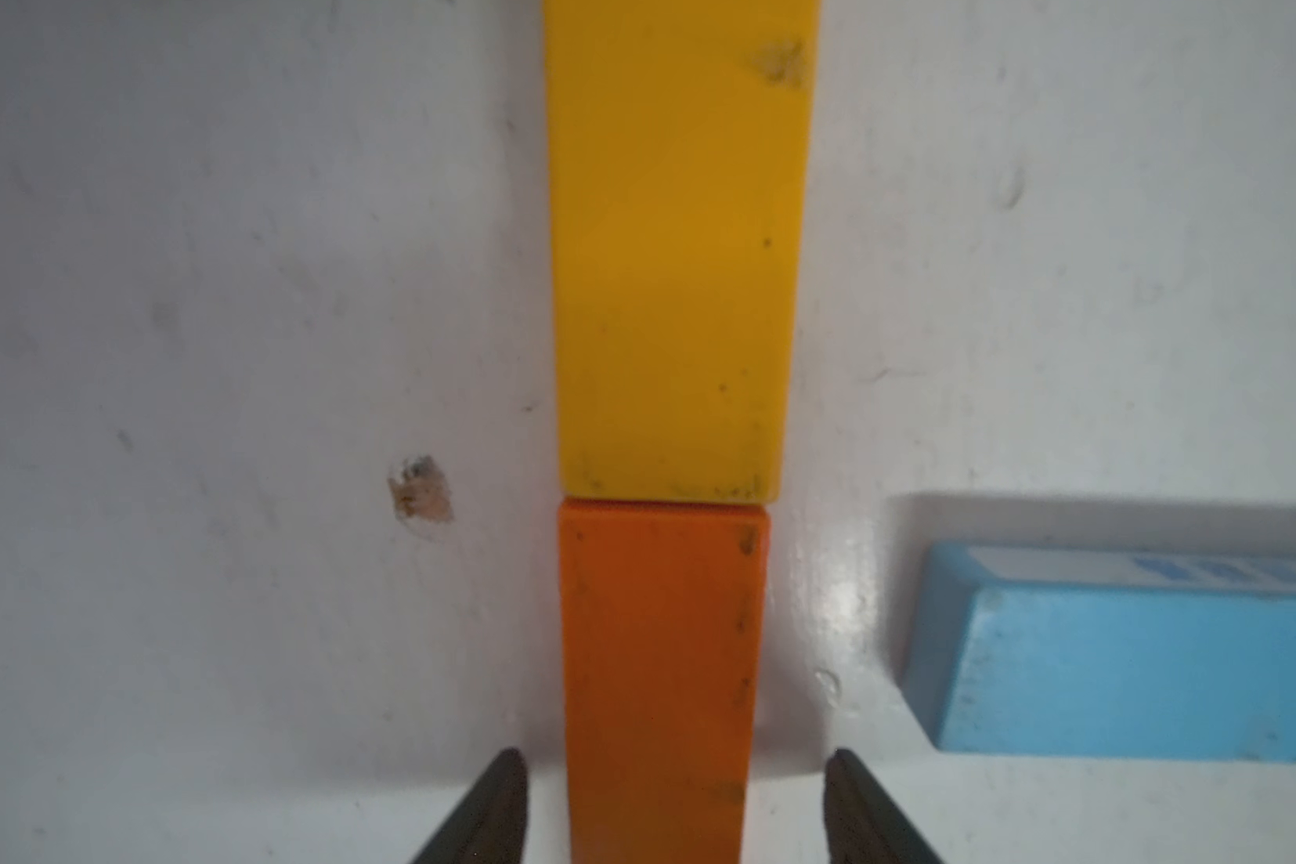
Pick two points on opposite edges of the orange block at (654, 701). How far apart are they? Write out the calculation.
Actual span ≈ 2.7 cm
Edges: (564, 701), (755, 701)
Apparent span = 755 - 564 = 191 px
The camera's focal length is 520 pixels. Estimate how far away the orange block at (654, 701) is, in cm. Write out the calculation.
Depth = focal length · actual span / apparent span = 520 · 2.7 / 191 = 7.4 cm
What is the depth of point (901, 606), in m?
0.089
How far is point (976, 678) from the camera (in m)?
0.078
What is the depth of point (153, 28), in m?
0.066
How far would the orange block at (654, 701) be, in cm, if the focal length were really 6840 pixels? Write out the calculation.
Depth = focal length · actual span / apparent span = 6840 · 2.7 / 191 = 96.7 cm
